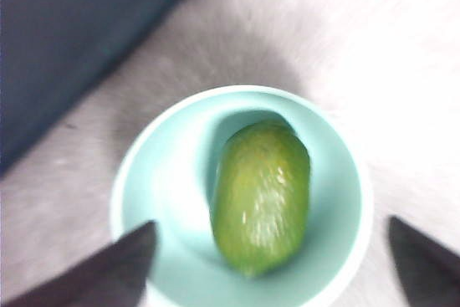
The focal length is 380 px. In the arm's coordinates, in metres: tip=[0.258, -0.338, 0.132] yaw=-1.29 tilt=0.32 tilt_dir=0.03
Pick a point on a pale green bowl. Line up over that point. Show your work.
Pale green bowl: pixel (164, 181)
Spot straight below the gripper: (265, 190)
Offset right in the image ≈ -0.058 m
Offset up in the image ≈ -0.002 m
Image right, in the arm's axes = (cos(yaw), sin(yaw)) = (cos(-1.29), sin(-1.29)) = (0.277, -0.961)
Image up, in the arm's axes = (-sin(yaw), cos(yaw)) = (0.961, 0.277)
Move = offset right × image right + offset up × image up = -0.058 × (0.277, -0.961) + (-0.002) × (0.961, 0.277) = (-0.018, 0.055) m
Target = tip + move = (0.258, -0.338) + (-0.018, 0.055) = (0.240, -0.283) m
Distance to move = √((-0.018)² + 0.055²) = 0.058 m
Already lined up (within 0.02 m)? 0.058 ≥ 0.02, so no
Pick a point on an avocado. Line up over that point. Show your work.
Avocado: pixel (263, 177)
Spot straight below the gripper: (265, 190)
Offset right in the image ≈ 0.000 m
Offset up in the image ≈ 0.006 m
Image right, in the arm's axes = (cos(yaw), sin(yaw)) = (cos(-1.29), sin(-1.29)) = (0.277, -0.961)
Image up, in the arm's axes = (-sin(yaw), cos(yaw)) = (0.961, 0.277)
Move = offset right × image right + offset up × image up = 0.000 × (0.277, -0.961) + 0.006 × (0.961, 0.277) = (0.006, 0.002) m
Target = tip + move = (0.258, -0.338) + (0.006, 0.002) = (0.264, -0.336) m
Distance to move = √(0.006² + 0.002²) = 0.006 m
Already lined up (within 0.02 m)? 0.006 < 0.02, so yes
